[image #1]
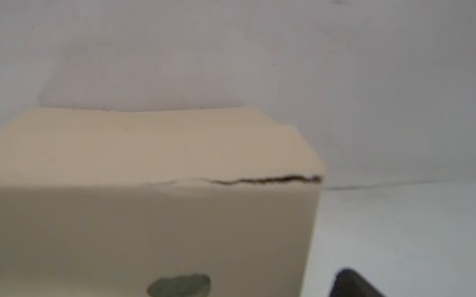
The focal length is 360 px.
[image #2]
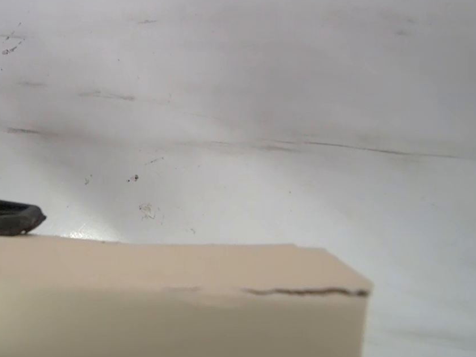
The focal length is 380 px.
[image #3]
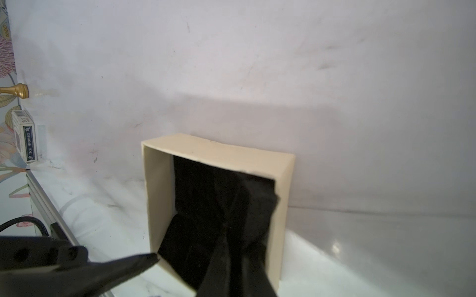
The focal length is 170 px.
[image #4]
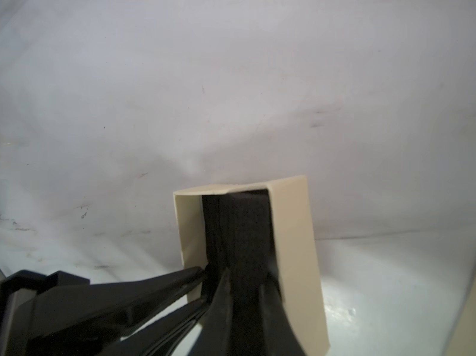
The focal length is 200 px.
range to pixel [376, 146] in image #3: 7 centimeters.
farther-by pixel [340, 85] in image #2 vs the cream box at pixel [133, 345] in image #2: 20 centimeters.
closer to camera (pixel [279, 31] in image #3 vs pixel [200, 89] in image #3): Pixel [279, 31] in image #3.
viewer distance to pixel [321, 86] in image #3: 8 centimeters.
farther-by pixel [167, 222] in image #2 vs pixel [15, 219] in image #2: 17 centimeters.
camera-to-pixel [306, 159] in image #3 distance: 9 centimeters.
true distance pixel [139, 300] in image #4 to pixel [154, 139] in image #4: 12 centimeters.
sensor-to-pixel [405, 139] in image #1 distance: 16 centimeters.
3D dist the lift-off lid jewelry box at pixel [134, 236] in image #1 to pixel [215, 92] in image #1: 7 centimeters.
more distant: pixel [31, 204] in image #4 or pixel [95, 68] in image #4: Pixel [31, 204] in image #4.
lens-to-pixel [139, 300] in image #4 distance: 11 centimeters.
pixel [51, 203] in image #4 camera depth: 28 centimeters.
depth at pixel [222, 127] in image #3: 11 centimeters.
